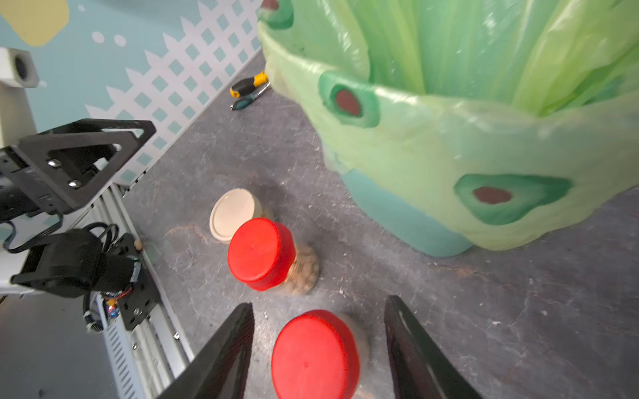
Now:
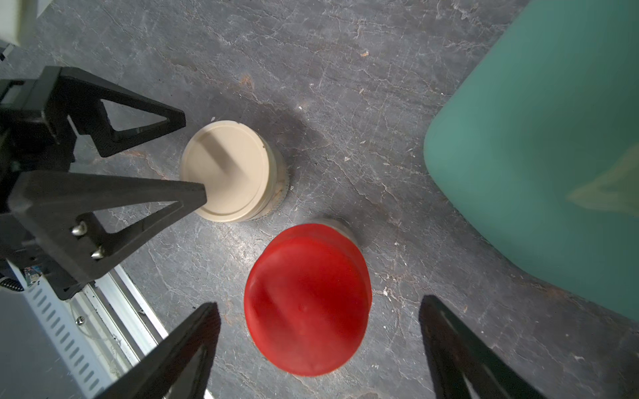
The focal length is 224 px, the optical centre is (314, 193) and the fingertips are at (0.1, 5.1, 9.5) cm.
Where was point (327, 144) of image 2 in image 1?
[298, 200]
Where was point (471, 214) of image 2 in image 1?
[391, 227]
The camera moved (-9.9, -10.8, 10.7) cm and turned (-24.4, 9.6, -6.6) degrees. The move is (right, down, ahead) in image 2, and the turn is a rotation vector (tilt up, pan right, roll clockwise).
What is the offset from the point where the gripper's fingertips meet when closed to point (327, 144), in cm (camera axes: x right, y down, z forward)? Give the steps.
In image 1: (298, 200)
Lens distortion: small
With the camera's turn undone = (298, 200) rotated by (24.4, -9.6, 6.6) degrees = (261, 94)
Parallax in x = 261 - 327 = -66 px
Pixels from centre = 261 - 314 = -53 px
Depth = (focal length * move right - pixels from centre * move ahead) / parallax = (224 * (-9.9) - (-53) * 10.7) / (-66) = (-2217.6 - (-567.1)) / (-66) = -1650.5 / (-66) = 25.0 cm
Right of the camera ~ 1.4 cm
Down from the camera ~ -5.1 cm
Offset = (right, down, depth) - fingertips = (1.4, -5.1, 25.0) - (0.1, 5.1, 9.5) = (1.3, -10.2, 15.5) cm
Between the fingers? no
